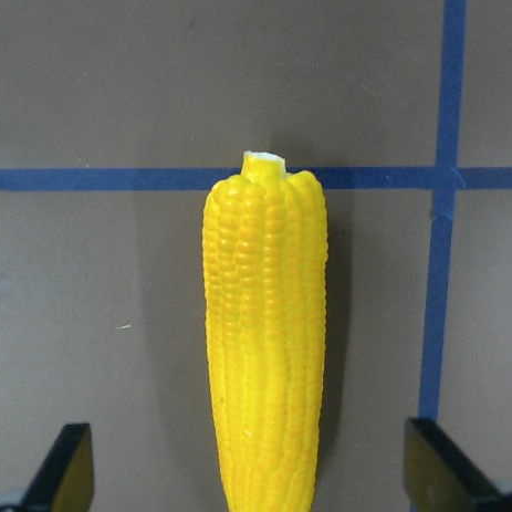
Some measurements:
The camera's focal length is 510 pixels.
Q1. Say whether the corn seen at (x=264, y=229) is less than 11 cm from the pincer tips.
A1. yes

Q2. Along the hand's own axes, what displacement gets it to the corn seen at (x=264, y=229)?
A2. 0.9 cm right; 6.1 cm up; 3.6 cm forward

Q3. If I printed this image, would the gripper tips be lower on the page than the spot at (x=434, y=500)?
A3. no

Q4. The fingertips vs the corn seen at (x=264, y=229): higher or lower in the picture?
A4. lower

